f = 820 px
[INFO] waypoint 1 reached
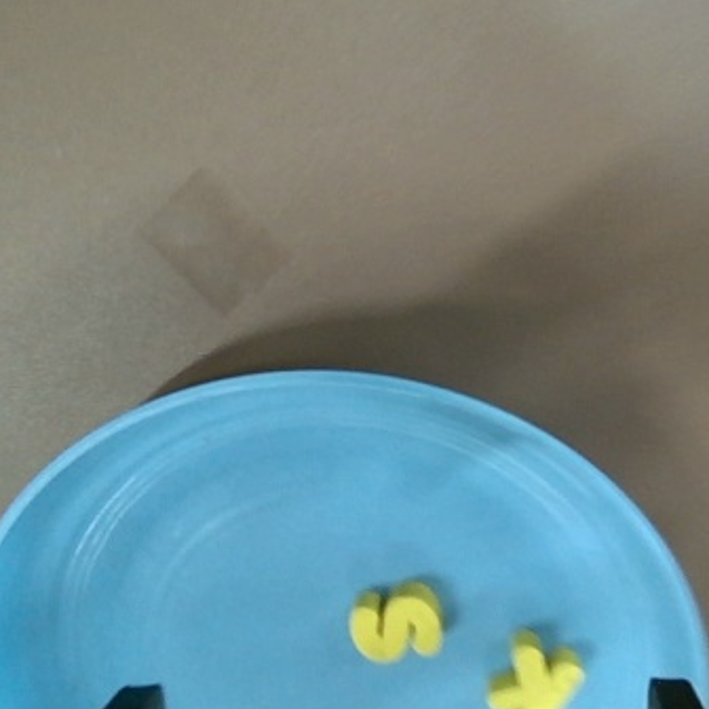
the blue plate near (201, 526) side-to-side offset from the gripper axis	left by 5.9 cm
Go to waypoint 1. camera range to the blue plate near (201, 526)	21.6 cm
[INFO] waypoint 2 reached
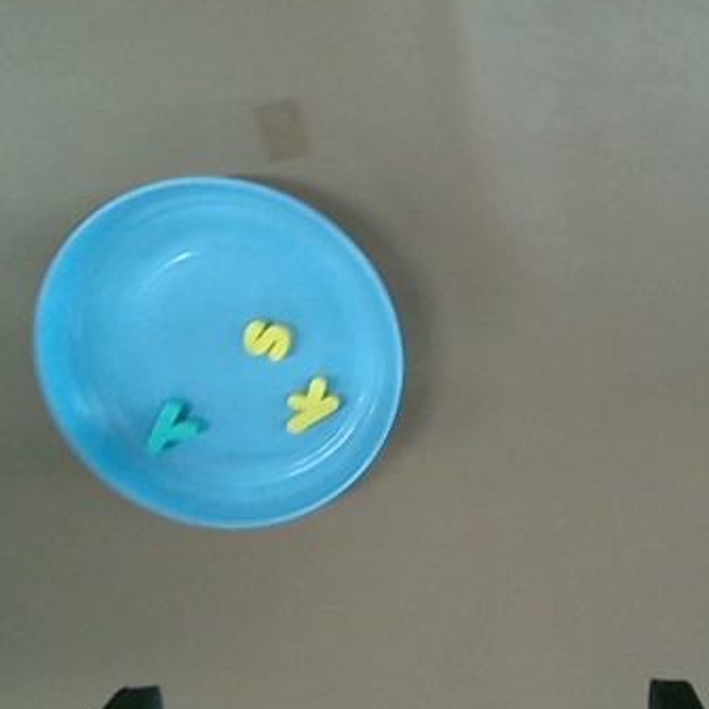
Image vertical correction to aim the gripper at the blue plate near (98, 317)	up
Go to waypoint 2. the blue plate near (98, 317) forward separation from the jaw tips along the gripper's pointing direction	29.0 cm
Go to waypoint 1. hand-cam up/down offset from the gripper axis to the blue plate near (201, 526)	up by 2.1 cm
